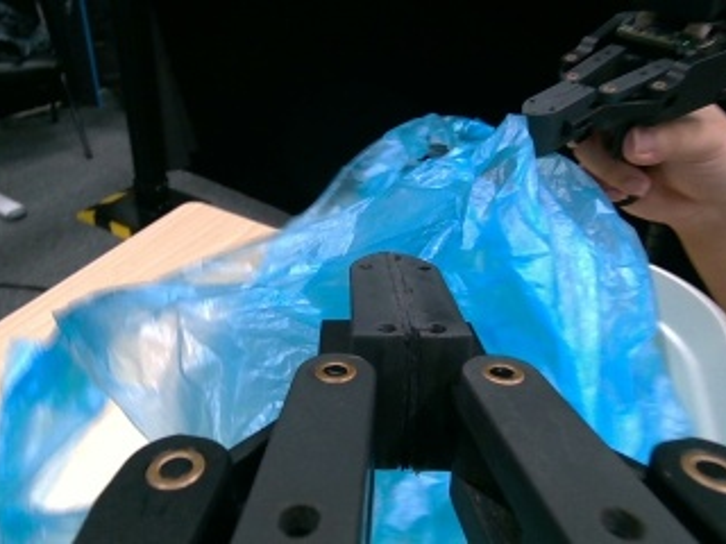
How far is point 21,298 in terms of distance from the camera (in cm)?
139.1

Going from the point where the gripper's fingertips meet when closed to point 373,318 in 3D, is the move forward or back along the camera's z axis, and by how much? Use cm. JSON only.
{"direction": "back", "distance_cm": 2.4}

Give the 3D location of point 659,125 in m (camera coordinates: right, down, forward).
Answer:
(0.158, -0.078, 0.266)

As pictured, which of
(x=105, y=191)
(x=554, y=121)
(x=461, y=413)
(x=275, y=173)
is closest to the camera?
(x=461, y=413)

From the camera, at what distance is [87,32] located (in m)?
2.092

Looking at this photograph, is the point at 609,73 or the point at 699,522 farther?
the point at 609,73

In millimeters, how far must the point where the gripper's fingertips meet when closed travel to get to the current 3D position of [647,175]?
272

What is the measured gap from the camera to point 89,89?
88.49 inches

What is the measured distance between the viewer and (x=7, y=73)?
1756 mm

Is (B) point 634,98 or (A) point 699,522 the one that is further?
(B) point 634,98

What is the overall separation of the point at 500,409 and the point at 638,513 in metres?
0.020

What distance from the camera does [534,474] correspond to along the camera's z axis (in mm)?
55

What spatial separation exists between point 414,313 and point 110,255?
2.131 feet

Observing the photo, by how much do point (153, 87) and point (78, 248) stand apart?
587mm

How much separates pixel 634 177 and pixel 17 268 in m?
1.710

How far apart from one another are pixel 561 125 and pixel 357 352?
19.9 cm

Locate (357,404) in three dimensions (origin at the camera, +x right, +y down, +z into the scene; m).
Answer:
(-0.001, 0.018, 0.067)

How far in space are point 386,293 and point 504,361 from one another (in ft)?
0.099

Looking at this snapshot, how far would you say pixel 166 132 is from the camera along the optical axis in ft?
5.470

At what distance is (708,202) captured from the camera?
320mm

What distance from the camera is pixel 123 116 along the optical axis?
2479mm

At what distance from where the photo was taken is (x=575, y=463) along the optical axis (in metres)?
0.057

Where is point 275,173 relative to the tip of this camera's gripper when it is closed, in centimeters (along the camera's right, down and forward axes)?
(-28.9, -32.5, 146.5)

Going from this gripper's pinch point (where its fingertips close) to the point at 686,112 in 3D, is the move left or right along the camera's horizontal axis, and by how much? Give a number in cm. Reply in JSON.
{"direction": "right", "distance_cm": 16.1}

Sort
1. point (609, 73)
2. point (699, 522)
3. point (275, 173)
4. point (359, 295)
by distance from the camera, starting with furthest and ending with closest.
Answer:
point (275, 173) → point (609, 73) → point (359, 295) → point (699, 522)

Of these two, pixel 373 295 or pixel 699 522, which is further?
pixel 373 295

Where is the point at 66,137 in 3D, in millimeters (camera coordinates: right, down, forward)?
(-1371, -625, 2216)
